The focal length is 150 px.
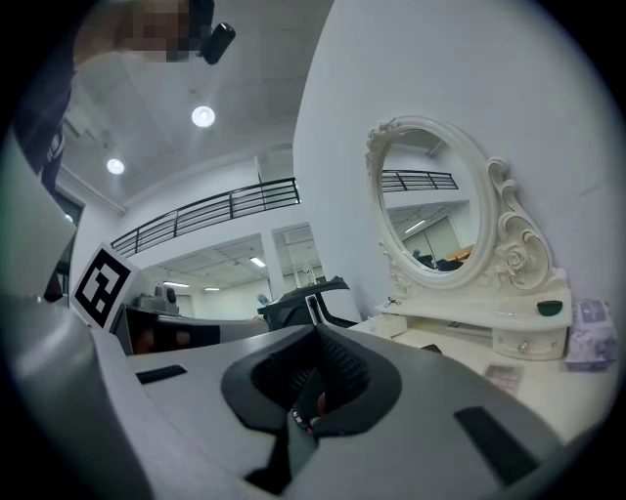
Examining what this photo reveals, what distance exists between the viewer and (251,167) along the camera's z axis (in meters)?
3.60

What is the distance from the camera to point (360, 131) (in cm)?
63.5

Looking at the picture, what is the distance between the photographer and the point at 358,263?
1142mm

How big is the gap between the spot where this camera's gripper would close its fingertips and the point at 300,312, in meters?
0.93

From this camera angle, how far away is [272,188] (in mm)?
3257

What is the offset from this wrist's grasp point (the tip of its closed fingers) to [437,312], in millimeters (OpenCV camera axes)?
(387, 137, 263)

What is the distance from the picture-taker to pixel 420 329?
0.48 m

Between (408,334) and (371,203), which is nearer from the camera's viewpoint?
(408,334)

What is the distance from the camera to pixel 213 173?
3.43m

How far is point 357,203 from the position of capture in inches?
36.10

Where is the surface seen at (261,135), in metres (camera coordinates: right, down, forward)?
(-1.446, -3.116, 3.207)

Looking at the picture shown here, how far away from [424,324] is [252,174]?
14.545 ft

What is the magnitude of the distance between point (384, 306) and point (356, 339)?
2.314ft

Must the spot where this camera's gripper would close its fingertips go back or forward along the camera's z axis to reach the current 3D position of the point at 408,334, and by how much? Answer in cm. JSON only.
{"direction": "forward", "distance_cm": 37.4}

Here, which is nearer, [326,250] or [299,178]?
[326,250]

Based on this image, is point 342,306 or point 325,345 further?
point 342,306

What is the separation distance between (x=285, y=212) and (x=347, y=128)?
236.4 cm

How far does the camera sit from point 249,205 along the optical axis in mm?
3130

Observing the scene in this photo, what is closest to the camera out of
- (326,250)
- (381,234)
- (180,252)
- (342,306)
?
(381,234)

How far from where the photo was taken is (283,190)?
3286 millimetres

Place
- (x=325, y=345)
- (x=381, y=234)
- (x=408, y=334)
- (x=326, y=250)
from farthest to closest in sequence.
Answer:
(x=326, y=250) > (x=381, y=234) > (x=408, y=334) > (x=325, y=345)

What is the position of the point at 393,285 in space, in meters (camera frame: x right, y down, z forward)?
(0.407, 0.175, 0.721)

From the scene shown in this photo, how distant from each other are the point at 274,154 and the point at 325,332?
15.517 ft

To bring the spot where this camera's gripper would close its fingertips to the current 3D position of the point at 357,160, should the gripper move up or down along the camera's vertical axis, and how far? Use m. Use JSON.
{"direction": "up", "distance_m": 0.586}

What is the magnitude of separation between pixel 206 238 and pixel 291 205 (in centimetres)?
192.9

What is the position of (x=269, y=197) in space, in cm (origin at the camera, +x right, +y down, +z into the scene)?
(-107.3, -126.0, 321.3)

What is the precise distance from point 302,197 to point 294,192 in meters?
0.54
